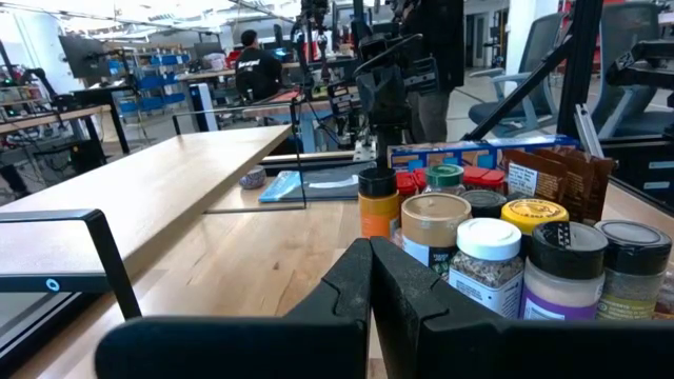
(1) Does the end effector need a leftward or rightward shift to align with the green-lidded jar at (x=443, y=175)?
Solution: right
(2) How much more must the gripper move forward for its fingers to be level with the black lid at (x=639, y=245)?
Solution: approx. 0.104 meters
(3) To get my fingers lined up with the black lid at (x=639, y=245), which way and how far do I move sideways?
Solution: right 0.190 meters
(4) By how much should the gripper move forward to bring its tips level with the green-lidded jar at (x=443, y=175)?
Solution: approx. 0.263 meters
